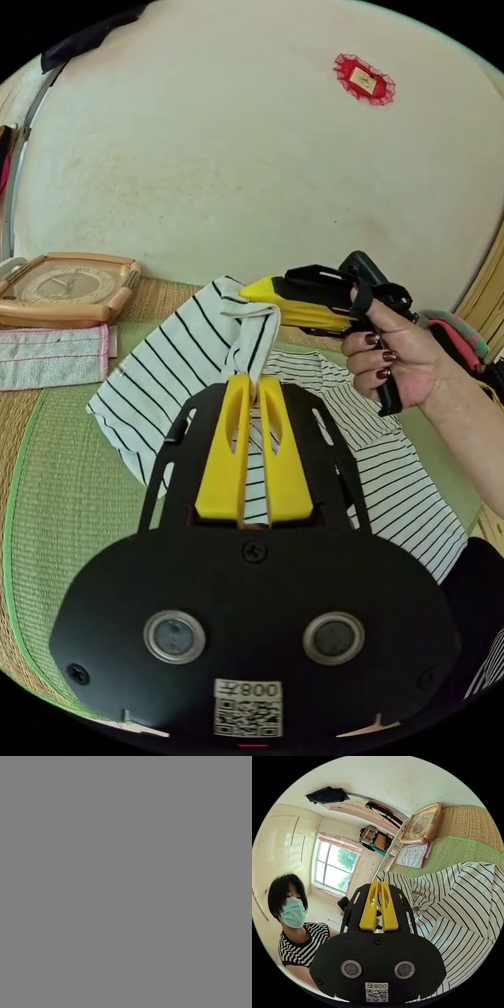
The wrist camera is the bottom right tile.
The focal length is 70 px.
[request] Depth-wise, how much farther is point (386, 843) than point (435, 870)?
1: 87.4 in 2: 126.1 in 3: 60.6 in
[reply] 3
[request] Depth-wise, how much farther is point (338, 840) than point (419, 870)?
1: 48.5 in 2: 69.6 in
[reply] 2
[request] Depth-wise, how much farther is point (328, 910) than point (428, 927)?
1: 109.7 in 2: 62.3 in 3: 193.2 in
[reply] 1
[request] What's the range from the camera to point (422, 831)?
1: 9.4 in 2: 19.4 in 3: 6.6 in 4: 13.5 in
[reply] 4
